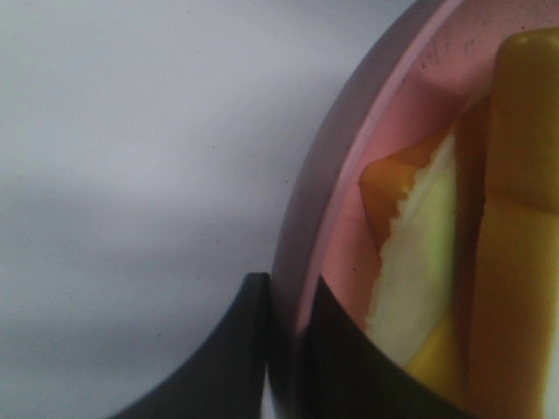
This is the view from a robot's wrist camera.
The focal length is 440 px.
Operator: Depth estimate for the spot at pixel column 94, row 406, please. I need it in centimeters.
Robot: 23.4 cm
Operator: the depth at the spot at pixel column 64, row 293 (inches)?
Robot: 8.4 in
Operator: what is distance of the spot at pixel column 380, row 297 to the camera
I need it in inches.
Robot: 4.9 in
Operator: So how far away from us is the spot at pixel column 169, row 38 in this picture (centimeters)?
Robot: 21.8 cm
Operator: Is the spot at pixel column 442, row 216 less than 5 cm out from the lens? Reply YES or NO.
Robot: NO
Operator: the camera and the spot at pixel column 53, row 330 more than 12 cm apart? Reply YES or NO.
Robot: YES
